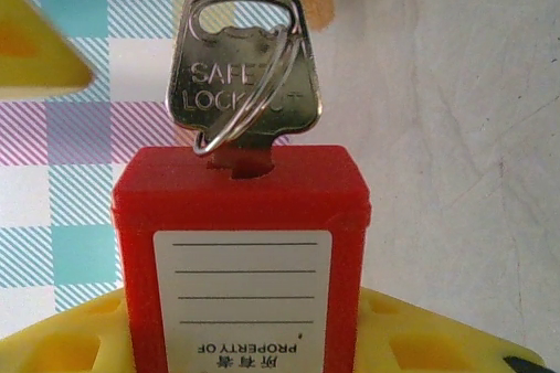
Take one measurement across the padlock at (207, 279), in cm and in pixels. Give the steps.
Real span ≈ 3.6 cm
Edges: (123, 279), (360, 279)
Span in pixels = 360 − 123 = 237 px
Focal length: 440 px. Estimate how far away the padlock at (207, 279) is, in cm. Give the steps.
Depth = focal length × real span ÷ span in pixels = 440 × 3.6 ÷ 237 = 6.7 cm
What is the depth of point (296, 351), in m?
0.070
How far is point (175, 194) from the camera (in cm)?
6.3
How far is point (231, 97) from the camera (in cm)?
6.4
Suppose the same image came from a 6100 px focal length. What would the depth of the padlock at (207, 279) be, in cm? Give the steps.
Depth = focal length × real span ÷ span in pixels = 6100 × 3.6 ÷ 237 = 92.7 cm
